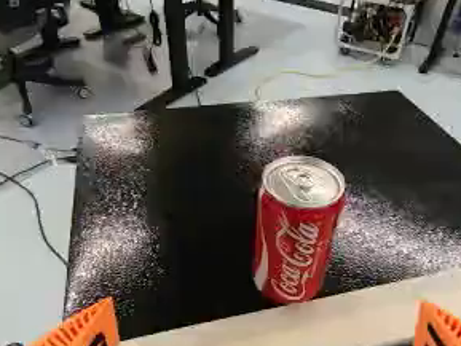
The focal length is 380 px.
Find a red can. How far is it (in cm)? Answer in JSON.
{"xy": [300, 209], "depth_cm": 24.1}
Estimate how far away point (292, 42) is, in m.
3.019
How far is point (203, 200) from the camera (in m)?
0.394
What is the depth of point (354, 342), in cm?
28.2
